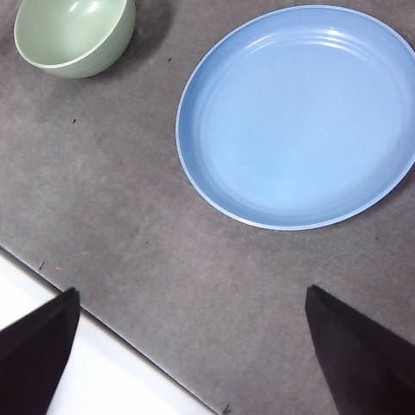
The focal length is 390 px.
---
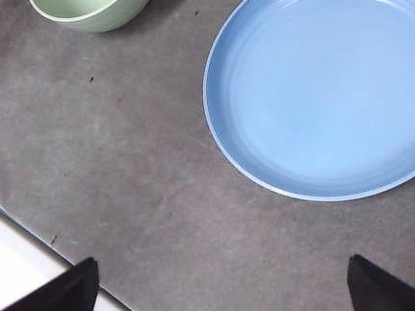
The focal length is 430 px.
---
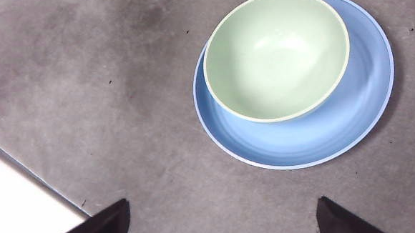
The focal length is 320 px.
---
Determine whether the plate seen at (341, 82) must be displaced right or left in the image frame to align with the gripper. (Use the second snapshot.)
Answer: left
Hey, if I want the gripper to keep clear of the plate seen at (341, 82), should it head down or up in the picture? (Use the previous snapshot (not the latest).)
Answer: down
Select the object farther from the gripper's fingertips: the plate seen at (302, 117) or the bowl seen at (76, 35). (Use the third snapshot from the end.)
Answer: bowl
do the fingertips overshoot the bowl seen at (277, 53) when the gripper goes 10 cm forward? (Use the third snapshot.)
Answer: no
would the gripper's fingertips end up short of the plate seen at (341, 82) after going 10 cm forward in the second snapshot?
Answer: yes
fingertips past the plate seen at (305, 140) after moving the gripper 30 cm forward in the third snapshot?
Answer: yes
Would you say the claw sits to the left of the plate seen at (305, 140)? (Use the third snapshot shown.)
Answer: yes
